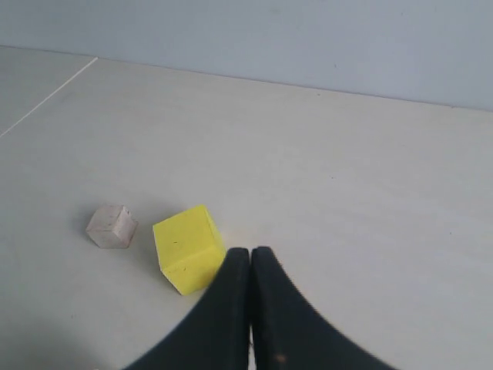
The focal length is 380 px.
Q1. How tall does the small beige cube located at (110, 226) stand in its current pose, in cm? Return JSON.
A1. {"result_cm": 4.0}

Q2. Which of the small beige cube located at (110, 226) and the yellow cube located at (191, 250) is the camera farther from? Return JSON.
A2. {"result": "small beige cube"}

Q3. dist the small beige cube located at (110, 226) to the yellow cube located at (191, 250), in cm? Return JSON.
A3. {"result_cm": 14.2}

